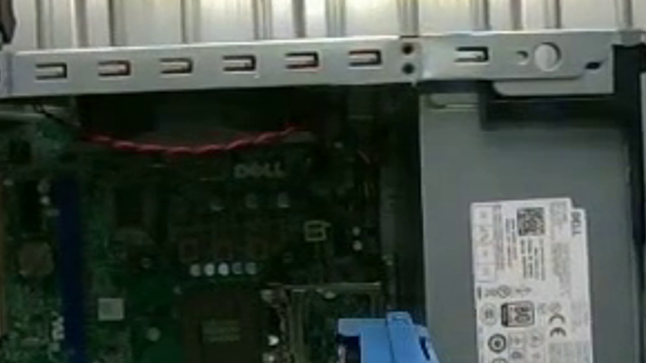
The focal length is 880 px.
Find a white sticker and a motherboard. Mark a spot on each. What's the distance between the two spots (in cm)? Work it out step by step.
White sticker: pixel (531, 243), depth ~ 32.8 cm
Motherboard: pixel (139, 295), depth ~ 46.6 cm
Offset in the image plane ~ 18.3 cm
Depth offset = 46.6 - 32.8 = 13.8 cm
Straight-line distance = sqrt(offset in the image plane**2 + depth offset**2) = sqrt(18.3**2 + 13.8**2) = 22.9 cm
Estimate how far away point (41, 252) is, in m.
0.459
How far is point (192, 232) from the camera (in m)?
0.466
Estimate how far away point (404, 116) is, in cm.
37.9
